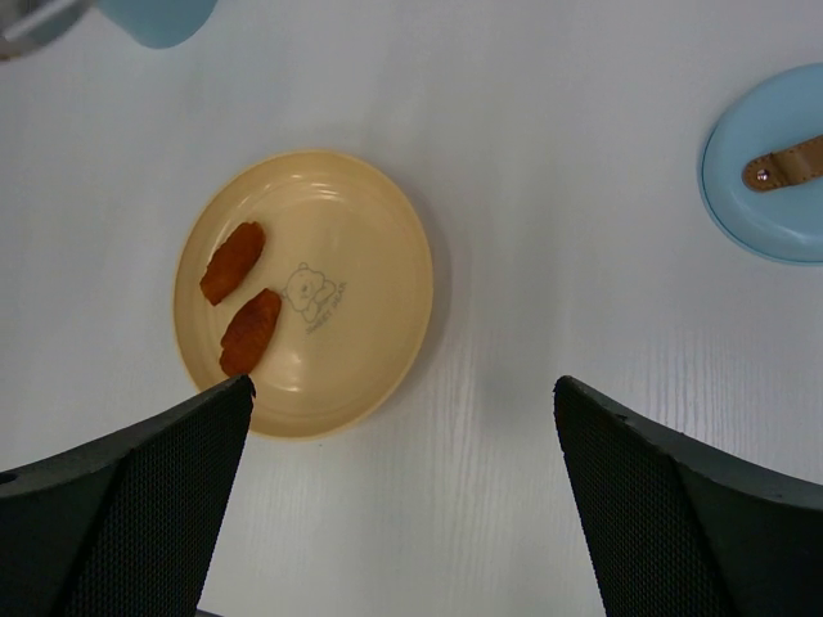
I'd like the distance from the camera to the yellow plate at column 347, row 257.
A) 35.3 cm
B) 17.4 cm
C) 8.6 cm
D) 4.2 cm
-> A) 35.3 cm
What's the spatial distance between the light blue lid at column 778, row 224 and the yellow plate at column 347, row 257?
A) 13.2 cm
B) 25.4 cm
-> B) 25.4 cm
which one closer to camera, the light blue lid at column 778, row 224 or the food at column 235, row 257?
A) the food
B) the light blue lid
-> B) the light blue lid
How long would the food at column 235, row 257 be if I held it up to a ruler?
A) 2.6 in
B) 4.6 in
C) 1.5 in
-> A) 2.6 in
